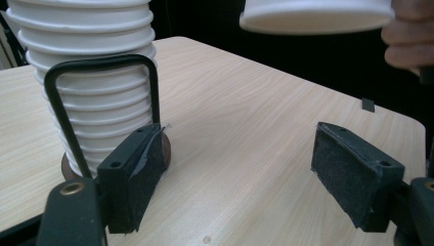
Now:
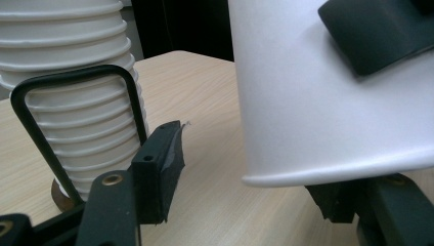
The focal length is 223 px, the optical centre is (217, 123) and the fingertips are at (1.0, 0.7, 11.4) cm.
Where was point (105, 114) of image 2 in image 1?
[127, 100]
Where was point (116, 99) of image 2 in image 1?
[138, 87]
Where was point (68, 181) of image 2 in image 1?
[83, 161]
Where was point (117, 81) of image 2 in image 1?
[140, 70]
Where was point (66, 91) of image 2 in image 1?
[94, 77]
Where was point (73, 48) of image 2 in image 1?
[106, 36]
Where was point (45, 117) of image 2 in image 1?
[71, 99]
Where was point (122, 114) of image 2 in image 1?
[141, 101]
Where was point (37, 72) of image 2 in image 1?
[70, 56]
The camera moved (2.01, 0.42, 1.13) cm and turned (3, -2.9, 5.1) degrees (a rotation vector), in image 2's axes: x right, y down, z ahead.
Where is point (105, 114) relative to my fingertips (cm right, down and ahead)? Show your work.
In image 1: (127, 100)
Lens distortion: small
Without the rotation = (127, 100) rotated by (-3, 2.9, -5.1) degrees = (139, 119)
Shift in x = 139 - 105 = 34 px
Pixels from centre = 139 - 217 = -78 px
Depth = (focal length * move right - pixels from centre * move ahead) / shift = (223 * 2.01 - (-78) * 1.13) / 34 = (448.23 - (-88.14)) / 34 = 536.37 / 34 = 15.8 cm
Right of the camera = (x - centre x) * depth / focal length = (105 - 217) * 15.8 / 223 = -7.9 cm
Down from the camera = (y - centre y) * depth / focal length = (114 - 123) * 15.8 / 223 = -0.6 cm
Offset = (right, down, depth) - fingertips = (-7.9, -0.6, 15.8) - (1.0, 0.7, 11.4) = (-8.9, -1.3, 4.4) cm
Between the fingers? no
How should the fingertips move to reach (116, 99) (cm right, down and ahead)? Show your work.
In image 1: (138, 87)
Lens distortion: small
Without the rotation = (138, 87) rotated by (-3, 2.9, -5.1) degrees = (149, 106)
Shift in x = 149 - 116 = 33 px
Pixels from centre = 149 - 217 = -68 px
Depth = (focal length * move right - pixels from centre * move ahead) / shift = (223 * 2.01 - (-68) * 1.13) / 33 = (448.23 - (-76.84)) / 33 = 525.07 / 33 = 15.9 cm
Right of the camera = (x - centre x) * depth / focal length = (116 - 217) * 15.9 / 223 = -7.2 cm
Down from the camera = (y - centre y) * depth / focal length = (99 - 123) * 15.9 / 223 = -1.7 cm
Offset = (right, down, depth) - fingertips = (-7.2, -1.7, 15.9) - (1.0, 0.7, 11.4) = (-8.2, -2.4, 4.5) cm
Between the fingers? no
